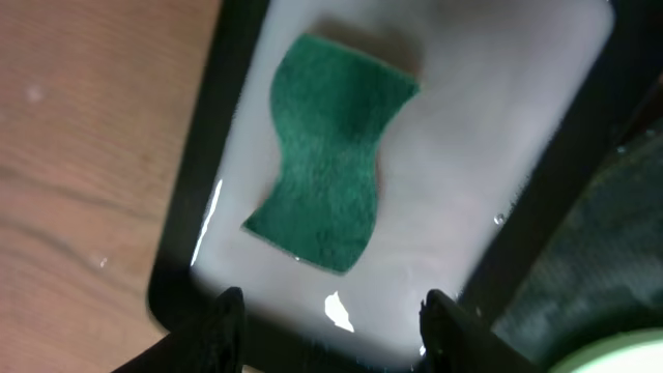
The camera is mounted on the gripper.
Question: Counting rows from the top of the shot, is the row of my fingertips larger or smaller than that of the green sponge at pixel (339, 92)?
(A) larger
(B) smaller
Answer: A

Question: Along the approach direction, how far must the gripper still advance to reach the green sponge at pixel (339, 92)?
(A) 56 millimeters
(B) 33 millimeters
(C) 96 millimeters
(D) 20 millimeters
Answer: C

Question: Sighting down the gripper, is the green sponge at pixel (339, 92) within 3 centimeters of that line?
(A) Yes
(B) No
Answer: B

